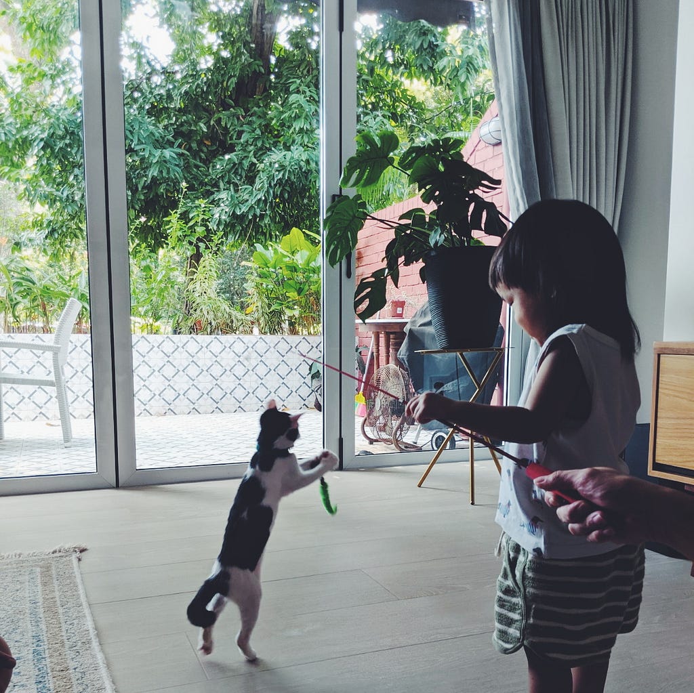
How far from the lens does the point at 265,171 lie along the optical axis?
3.00 metres

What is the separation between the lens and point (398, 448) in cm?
322

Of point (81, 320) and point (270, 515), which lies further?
point (81, 320)

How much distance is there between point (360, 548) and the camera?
6.61ft

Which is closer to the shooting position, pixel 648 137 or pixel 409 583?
pixel 409 583

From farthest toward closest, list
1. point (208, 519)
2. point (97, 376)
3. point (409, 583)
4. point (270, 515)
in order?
point (97, 376), point (208, 519), point (409, 583), point (270, 515)

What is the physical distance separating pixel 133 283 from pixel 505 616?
89.9 inches

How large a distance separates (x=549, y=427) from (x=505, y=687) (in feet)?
2.18

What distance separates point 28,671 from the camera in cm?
127

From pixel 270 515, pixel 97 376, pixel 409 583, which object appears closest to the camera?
pixel 270 515

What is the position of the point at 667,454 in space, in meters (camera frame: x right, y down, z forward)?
(0.99, 0.33, 1.95)

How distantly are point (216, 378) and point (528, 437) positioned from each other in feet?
7.50

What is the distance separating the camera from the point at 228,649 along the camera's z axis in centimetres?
140

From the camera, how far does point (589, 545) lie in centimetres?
95

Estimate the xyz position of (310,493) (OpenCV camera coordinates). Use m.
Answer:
(-0.16, 0.62, 2.67)

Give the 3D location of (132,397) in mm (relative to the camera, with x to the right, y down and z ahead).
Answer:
(-942, 226, 2779)

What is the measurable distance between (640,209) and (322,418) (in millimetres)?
1886

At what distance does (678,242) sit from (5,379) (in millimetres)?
2837

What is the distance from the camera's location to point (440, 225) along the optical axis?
101 inches

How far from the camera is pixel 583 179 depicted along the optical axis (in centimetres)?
305

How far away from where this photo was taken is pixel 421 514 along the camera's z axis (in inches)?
93.4

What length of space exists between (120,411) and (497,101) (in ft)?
7.36

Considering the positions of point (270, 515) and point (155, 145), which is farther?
point (155, 145)
